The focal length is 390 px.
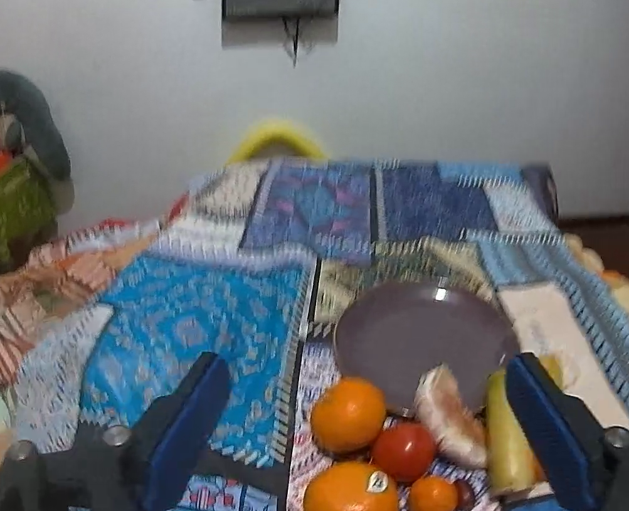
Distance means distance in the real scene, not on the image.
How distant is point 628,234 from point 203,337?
232.6cm

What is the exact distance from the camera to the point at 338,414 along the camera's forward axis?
27.5 cm

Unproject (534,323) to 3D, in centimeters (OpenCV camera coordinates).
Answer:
(26.0, 8.3, 40.2)

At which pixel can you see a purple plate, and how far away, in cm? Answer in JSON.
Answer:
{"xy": [417, 332], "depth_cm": 40.3}

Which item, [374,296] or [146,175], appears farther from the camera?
[146,175]

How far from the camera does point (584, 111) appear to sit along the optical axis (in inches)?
55.21

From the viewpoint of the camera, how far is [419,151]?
1.478 m

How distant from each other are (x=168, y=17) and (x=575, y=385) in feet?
4.935

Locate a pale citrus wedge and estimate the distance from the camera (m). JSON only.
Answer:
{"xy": [449, 416], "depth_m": 0.276}

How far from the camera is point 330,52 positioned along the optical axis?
1.252 m

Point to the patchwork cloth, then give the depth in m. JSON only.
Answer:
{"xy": [217, 300], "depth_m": 0.431}

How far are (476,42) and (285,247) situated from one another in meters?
1.270

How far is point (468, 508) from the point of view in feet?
0.738

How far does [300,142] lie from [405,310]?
1.093 meters

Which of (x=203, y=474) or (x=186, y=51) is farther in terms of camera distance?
(x=186, y=51)

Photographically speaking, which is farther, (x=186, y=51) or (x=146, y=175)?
(x=146, y=175)

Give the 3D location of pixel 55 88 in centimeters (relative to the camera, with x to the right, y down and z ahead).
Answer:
(-105.6, -64.0, 117.3)

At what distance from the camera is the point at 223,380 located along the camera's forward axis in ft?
0.345

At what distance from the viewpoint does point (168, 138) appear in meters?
1.357

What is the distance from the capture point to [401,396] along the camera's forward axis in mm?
328

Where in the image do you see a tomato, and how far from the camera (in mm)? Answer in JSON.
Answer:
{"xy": [405, 452], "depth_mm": 252}
